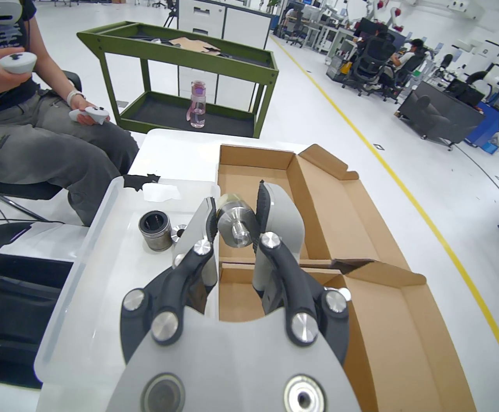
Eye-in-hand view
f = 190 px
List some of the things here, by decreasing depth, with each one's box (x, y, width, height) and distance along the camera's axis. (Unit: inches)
1. black office chair: [285, 23, 21, 25]; 187.1 in
2. black office chair: [368, 52, 57, 52]; 132.4 in
3. black office chair: [342, 37, 54, 59]; 118.5 in
4. white cabinet: [177, 0, 95, 111]; 53.3 in
5. green utility cart: [77, 21, 201, 117]; 39.9 in
6. pink water bottle: [186, 80, 20, 48]; 37.6 in
7. brown cardboard box: [218, 145, 258, 267]; 11.0 in
8. translucent plastic bin: [34, 177, 186, 209]; 10.1 in

